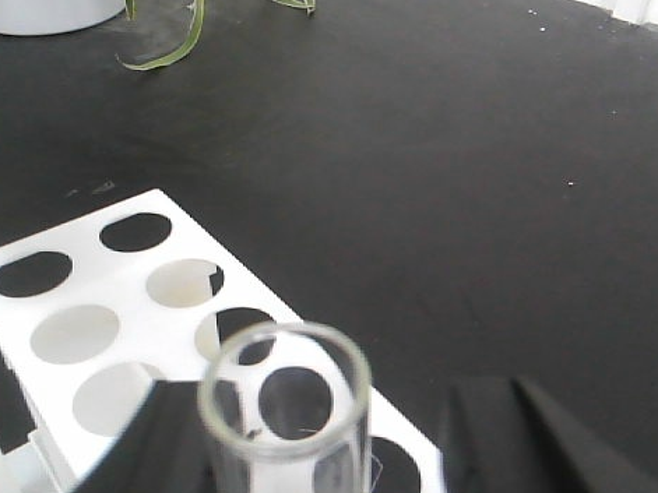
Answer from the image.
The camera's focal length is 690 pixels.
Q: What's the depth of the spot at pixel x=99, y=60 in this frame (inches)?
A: 21.8in
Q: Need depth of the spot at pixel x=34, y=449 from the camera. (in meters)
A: 0.271m
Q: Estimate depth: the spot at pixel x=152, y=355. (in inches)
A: 7.5in
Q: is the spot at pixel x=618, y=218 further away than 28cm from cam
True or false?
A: True
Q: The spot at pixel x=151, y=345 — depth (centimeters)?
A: 19.4cm
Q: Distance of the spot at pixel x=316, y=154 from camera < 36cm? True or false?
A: False
